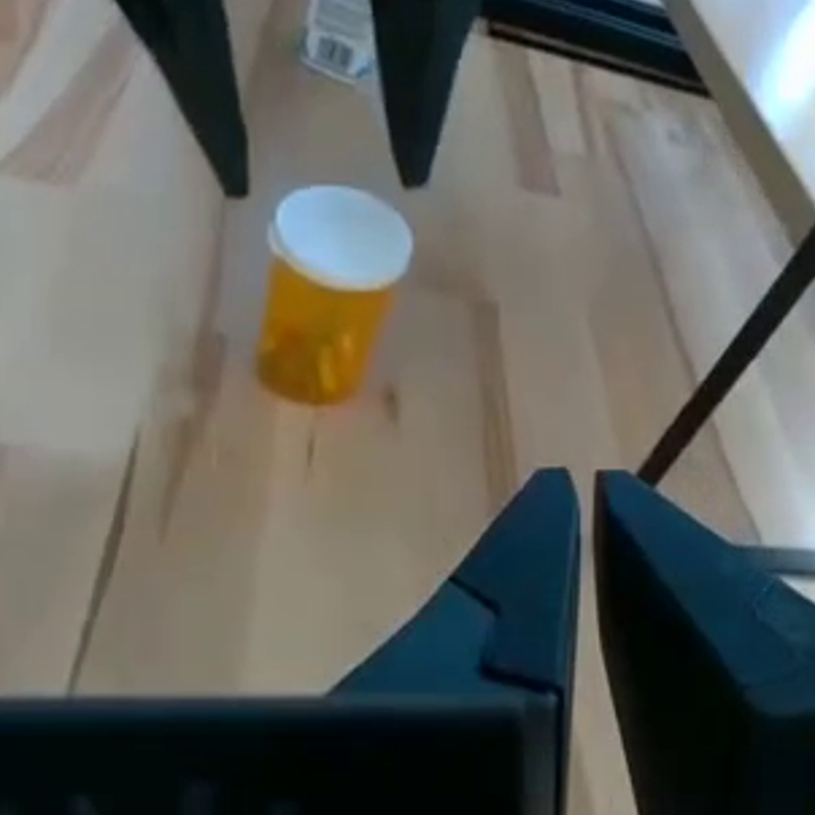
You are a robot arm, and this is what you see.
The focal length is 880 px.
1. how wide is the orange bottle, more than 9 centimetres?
No
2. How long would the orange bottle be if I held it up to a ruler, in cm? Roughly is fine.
8
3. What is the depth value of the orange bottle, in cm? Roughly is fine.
27
